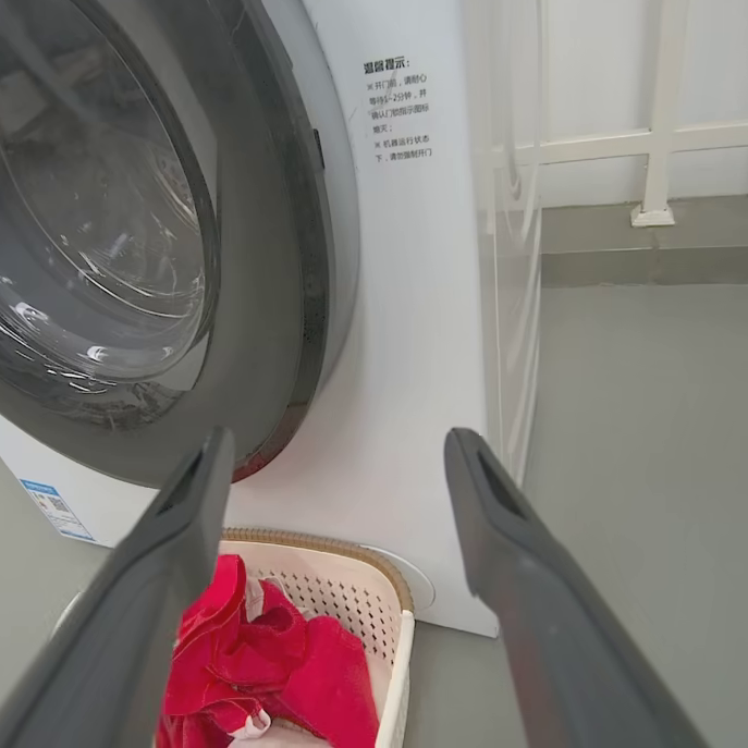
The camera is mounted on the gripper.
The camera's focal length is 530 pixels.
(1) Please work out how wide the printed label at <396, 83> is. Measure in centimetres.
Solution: 3.0cm
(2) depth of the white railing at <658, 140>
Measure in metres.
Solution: 0.958m
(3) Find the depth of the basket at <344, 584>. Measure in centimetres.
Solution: 48.3cm
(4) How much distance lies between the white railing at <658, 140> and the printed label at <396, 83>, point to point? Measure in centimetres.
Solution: 94.3cm
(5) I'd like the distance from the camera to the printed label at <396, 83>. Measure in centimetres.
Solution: 25.9cm
